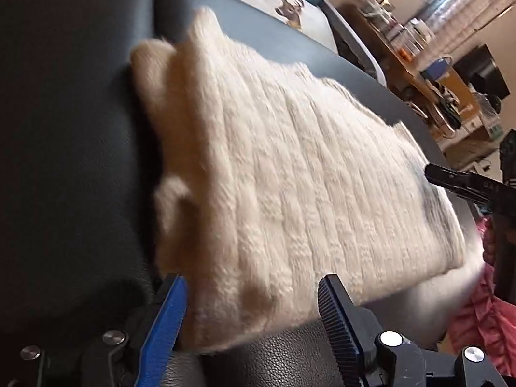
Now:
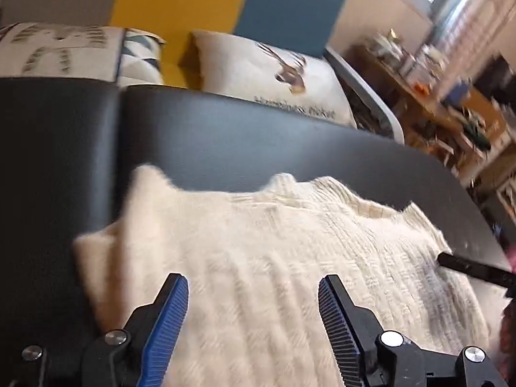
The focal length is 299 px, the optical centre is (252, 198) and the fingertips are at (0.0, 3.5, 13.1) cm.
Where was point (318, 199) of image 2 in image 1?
[328, 88]
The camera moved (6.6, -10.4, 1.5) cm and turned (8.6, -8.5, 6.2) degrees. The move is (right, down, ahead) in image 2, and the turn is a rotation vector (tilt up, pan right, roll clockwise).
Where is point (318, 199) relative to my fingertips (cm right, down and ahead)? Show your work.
Same point in image 1: (328, 88)
Lens distortion: too large to triangulate
Depth ≈ 35.0 cm
Right of the camera ≈ 7.9 cm
Down from the camera ≈ 0.1 cm
From the fingertips = (right, down, depth) − fingertips = (7.9, 0.1, 35.0) − (0.0, 3.5, 13.1) = (7.9, -3.4, 21.9) cm
Between the fingers? no
